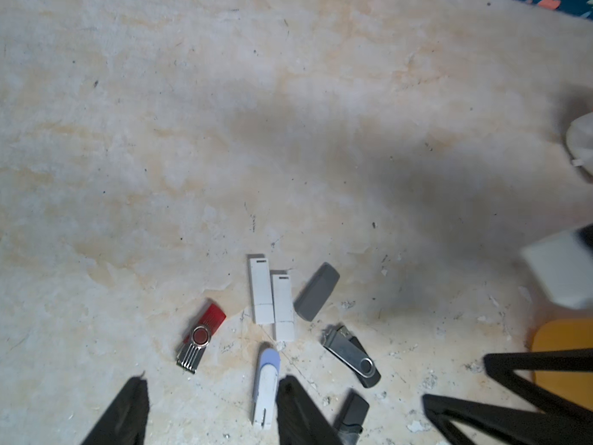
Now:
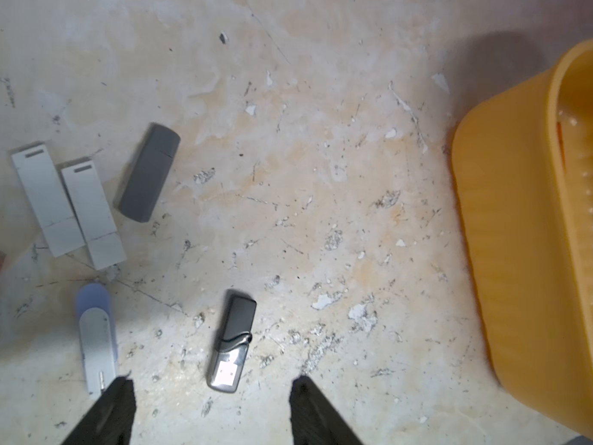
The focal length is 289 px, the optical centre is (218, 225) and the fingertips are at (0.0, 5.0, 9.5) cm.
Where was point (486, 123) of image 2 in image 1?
[562, 337]
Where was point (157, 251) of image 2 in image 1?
[310, 342]
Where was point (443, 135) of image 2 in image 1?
[525, 332]
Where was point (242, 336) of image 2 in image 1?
[356, 426]
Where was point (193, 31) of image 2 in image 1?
[357, 216]
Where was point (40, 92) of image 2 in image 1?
[268, 227]
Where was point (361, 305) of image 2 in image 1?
[446, 443]
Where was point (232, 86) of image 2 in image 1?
[375, 254]
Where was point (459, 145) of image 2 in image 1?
[538, 343]
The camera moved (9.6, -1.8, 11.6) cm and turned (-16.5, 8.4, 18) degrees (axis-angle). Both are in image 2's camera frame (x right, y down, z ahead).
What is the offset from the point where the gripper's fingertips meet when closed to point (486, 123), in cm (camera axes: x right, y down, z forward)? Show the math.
Match in image 1: (562, 337)
Lens distortion: small, but non-square pixels can throw off triangulation
Depth: about 19.0 cm
Right of the camera: about 17.7 cm
Down from the camera: about -6.4 cm
Offset = (right, down, depth) - fingertips = (17.7, -6.4, 19.0) - (0.0, 5.0, 9.5) = (17.7, -11.4, 9.5) cm
Would closing now pinch that exact spot? no
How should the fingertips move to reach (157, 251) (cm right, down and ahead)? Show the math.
Match in image 1: (310, 342)
Lens distortion: small
Without the rotation = (310, 342) rotated by (16.5, -8.4, -18) degrees = (278, 228)
Parallax in x = 278 - 157 = 121 px
Pixels from centre = 278 - 218 = 60 px
Depth = (focal length * move right - pixels from centre * move ahead) / parallax = (289 * 9.6 - 60 * 11.6) / 121 = (2774.4 - 696) / 121 = 2078.4 / 121 = 17.2 cm
Right of the camera = (x - centre x) * depth / focal length = (157 - 218) * 17.2 / 289 = -3.6 cm
Down from the camera = (y - centre y) * depth / focal length = (251 - 225) * 17.2 / 289 = 1.5 cm
Offset = (right, down, depth) - fingertips = (-3.6, 1.5, 17.2) - (0.0, 5.0, 9.5) = (-3.6, -3.5, 7.7) cm
Would closing now pinch that exact spot? no
